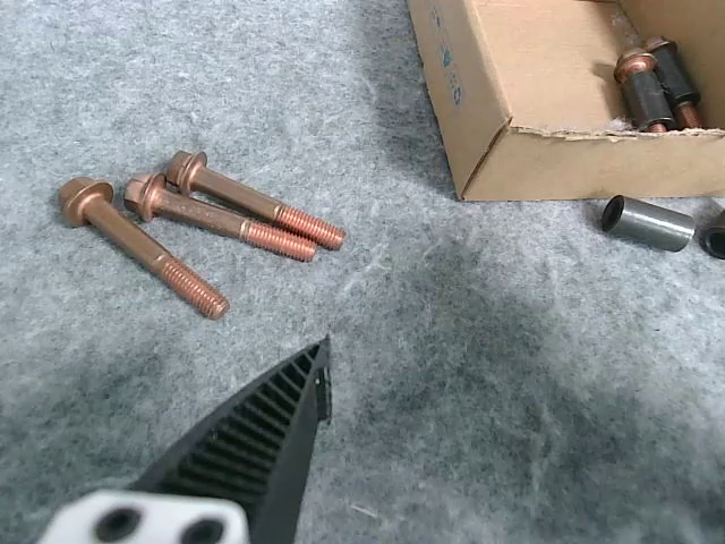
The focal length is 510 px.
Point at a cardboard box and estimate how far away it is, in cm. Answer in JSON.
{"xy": [525, 91], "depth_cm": 27.4}
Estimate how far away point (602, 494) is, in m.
0.182
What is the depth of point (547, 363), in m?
0.203
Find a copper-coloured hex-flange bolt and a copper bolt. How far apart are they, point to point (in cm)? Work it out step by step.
Copper-coloured hex-flange bolt: at (86, 197), depth: about 19.4 cm
Copper bolt: at (147, 197), depth: about 19.5 cm
Offset across the image: about 2.2 cm
Depth offset = 19.5 - 19.4 = 0.1 cm
Distance = sqrt(offset across the image^2 + depth offset^2) = sqrt(2.2^2 + 0.1^2) = 2.2 cm
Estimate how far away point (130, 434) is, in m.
0.168
